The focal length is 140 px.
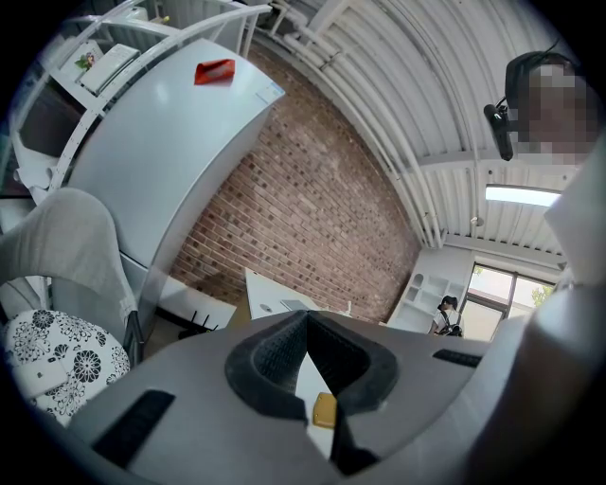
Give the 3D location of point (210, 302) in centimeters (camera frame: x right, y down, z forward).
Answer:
(-76.5, 49.3, 98.6)

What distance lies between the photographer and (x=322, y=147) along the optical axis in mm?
1231

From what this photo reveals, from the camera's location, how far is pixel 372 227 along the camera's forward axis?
1.745 metres

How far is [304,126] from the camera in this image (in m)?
1.110

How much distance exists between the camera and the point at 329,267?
1510 millimetres

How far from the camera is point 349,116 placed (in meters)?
1.273

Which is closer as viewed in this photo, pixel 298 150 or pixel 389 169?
pixel 298 150

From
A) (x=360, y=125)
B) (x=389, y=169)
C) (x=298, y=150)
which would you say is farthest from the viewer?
(x=389, y=169)

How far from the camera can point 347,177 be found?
1423mm

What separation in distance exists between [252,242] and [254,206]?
275 millimetres

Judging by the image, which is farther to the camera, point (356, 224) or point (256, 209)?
point (356, 224)

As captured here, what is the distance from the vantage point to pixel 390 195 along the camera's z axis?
183.9 centimetres

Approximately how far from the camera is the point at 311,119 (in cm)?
112.4

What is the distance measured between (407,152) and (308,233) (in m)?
1.415

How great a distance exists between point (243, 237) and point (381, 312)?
8.445 feet

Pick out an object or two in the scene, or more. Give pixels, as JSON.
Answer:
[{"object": "calculator", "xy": [325, 409]}]

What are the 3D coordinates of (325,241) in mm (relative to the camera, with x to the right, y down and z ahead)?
(197, -6, 1425)

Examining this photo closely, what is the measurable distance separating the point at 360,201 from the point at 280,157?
0.994 m
